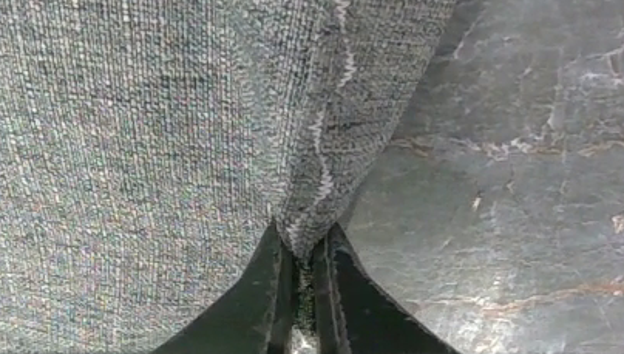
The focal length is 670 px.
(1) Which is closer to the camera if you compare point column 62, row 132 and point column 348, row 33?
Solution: point column 348, row 33
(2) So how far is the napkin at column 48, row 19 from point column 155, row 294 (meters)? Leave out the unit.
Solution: 0.071
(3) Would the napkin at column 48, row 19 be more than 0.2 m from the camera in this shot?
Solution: No.
